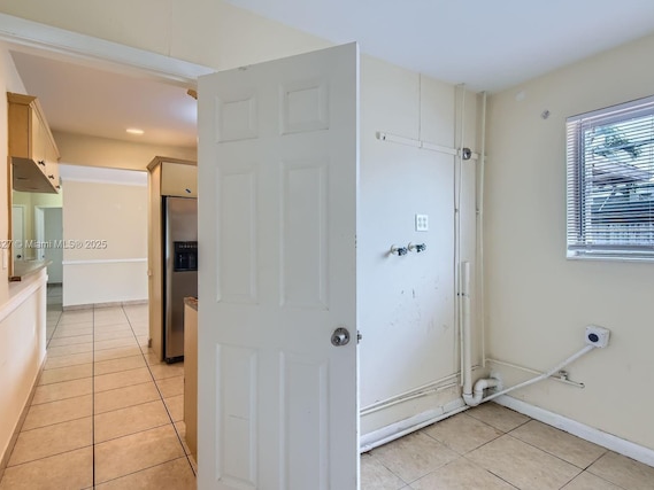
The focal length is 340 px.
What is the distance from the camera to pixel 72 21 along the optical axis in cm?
136

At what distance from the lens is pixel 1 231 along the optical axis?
1.96 m

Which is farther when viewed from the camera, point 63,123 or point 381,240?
point 63,123

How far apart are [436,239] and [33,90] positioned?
3.42 metres

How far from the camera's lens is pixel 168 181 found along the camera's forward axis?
3501 mm

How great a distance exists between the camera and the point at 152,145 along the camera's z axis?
4.27m

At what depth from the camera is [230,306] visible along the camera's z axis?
1.52m

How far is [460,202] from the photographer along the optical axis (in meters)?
2.60

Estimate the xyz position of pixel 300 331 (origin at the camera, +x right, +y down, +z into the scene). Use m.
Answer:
(-0.11, 0.36, 1.41)

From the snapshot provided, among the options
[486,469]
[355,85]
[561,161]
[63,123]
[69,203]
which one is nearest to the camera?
[355,85]

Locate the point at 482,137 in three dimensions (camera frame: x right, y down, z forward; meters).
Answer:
(1.24, -0.86, 2.68)

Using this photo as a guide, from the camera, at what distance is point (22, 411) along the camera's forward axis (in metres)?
2.36

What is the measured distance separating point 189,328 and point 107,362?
222 cm

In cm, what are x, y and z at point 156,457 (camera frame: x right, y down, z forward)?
(-102, 127, 202)

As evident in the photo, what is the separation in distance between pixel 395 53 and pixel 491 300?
78.5 inches

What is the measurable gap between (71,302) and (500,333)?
266 inches

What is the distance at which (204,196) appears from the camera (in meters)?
1.56

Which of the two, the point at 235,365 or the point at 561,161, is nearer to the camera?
the point at 235,365

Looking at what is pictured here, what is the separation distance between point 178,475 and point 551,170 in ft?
9.99

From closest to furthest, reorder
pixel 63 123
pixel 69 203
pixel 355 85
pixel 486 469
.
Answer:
pixel 355 85
pixel 486 469
pixel 63 123
pixel 69 203

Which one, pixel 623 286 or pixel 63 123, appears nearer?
pixel 623 286

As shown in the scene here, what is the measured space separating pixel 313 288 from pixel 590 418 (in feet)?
7.13

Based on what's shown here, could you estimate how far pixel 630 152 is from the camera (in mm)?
2025
